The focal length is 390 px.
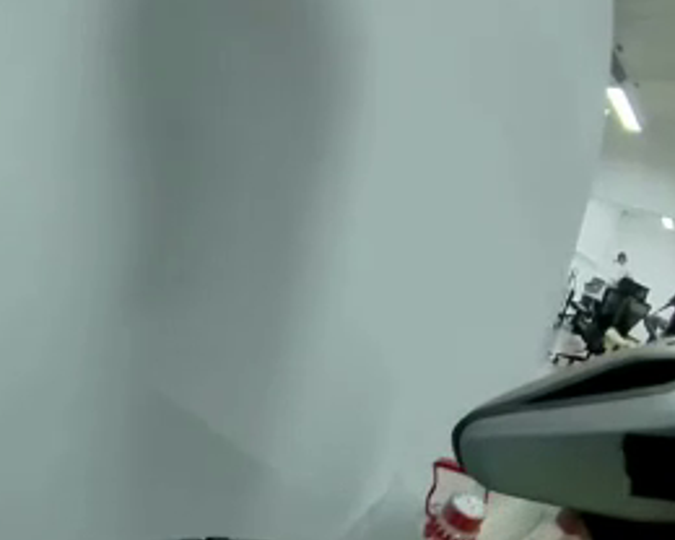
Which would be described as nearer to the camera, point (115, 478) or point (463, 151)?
point (115, 478)

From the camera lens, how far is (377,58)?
0.40 meters

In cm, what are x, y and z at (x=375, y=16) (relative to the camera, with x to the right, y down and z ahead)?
(4.8, -24.8, 38.3)

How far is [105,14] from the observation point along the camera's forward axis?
0.746ft

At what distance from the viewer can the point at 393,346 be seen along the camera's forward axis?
0.53m

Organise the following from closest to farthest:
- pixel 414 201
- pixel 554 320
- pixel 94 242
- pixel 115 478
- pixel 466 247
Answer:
pixel 94 242, pixel 115 478, pixel 414 201, pixel 466 247, pixel 554 320

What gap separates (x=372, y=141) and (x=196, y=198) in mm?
198

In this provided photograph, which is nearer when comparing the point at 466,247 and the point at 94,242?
the point at 94,242

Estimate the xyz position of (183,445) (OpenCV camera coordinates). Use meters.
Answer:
(-0.153, 0.180, 0.352)

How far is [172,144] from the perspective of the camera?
282 mm

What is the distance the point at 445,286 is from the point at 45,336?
1.637 feet

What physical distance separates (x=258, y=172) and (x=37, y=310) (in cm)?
21.5

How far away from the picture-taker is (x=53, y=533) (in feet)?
0.88

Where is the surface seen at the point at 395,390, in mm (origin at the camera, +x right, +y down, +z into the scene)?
(91, 172, 572)

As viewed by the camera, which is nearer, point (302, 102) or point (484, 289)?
point (302, 102)

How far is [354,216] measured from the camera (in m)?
0.42

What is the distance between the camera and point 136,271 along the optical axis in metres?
0.28

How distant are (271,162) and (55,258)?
0.20 m

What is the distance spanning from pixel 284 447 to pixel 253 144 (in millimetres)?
350

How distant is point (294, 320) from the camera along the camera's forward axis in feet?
1.34

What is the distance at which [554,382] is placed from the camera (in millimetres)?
158

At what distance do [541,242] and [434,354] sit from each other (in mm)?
326

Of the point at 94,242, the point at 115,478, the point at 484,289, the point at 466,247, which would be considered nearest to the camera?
the point at 94,242
